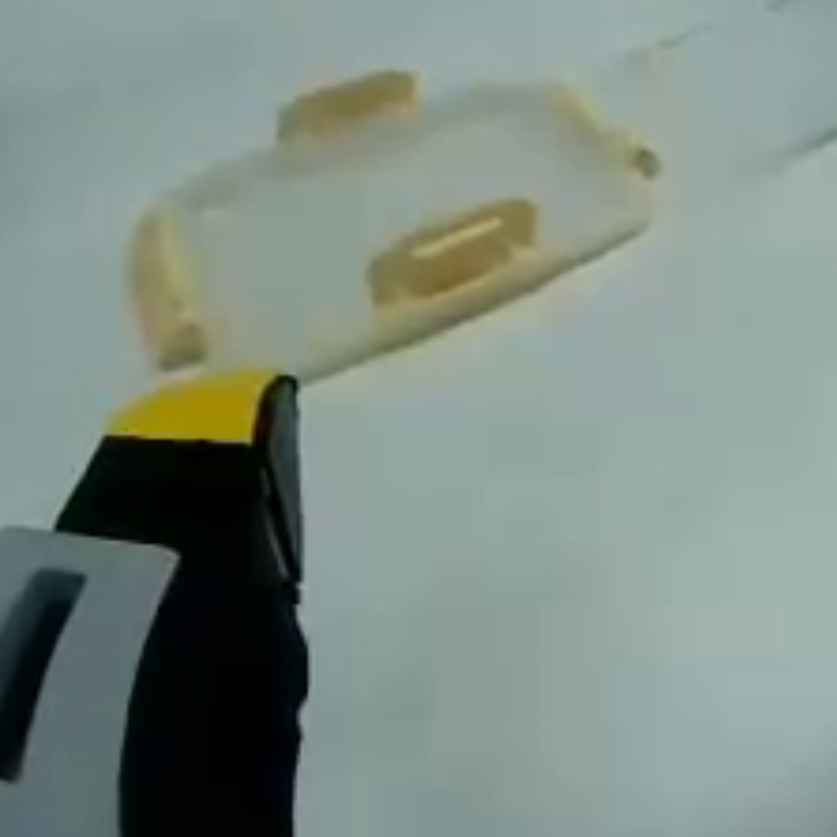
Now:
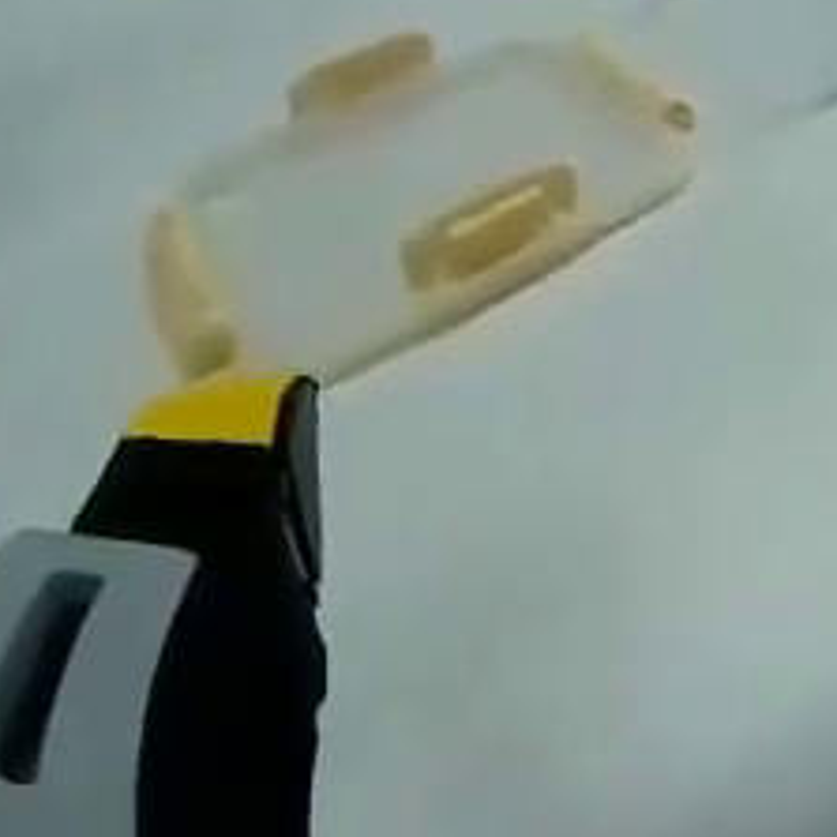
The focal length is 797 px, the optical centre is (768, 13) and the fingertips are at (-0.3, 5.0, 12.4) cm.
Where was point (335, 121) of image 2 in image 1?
[320, 146]
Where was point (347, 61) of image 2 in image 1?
[334, 92]
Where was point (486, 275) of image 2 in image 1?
[449, 296]
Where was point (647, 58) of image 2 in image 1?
[618, 107]
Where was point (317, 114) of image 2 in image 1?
[303, 138]
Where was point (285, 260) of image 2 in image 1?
[263, 270]
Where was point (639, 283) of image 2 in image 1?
[594, 313]
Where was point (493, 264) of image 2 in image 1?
[455, 287]
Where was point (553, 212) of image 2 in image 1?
[511, 243]
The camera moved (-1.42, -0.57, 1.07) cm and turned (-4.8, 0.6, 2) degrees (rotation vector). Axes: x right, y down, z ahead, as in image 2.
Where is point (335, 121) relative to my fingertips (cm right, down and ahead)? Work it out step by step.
Same point in image 1: (320, 146)
Lens distortion: too large to triangulate
Estimated depth ≈ 27.2 cm
Right of the camera ≈ -16.6 cm
Down from the camera ≈ 4.2 cm
Offset = (right, down, depth) - fingertips = (-16.6, 4.2, 27.2) - (-0.3, 5.0, 12.4) = (-16.3, -0.8, 14.8) cm
Is that point where the fingertips would close? no
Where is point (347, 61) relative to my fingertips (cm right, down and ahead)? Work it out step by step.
Same point in image 1: (334, 92)
Lens distortion: too large to triangulate
Estimated depth ≈ 26.9 cm
Right of the camera ≈ -15.8 cm
Down from the camera ≈ 1.8 cm
Offset = (right, down, depth) - fingertips = (-15.8, 1.8, 26.9) - (-0.3, 5.0, 12.4) = (-15.5, -3.2, 14.5) cm
Is that point where the fingertips would close? no
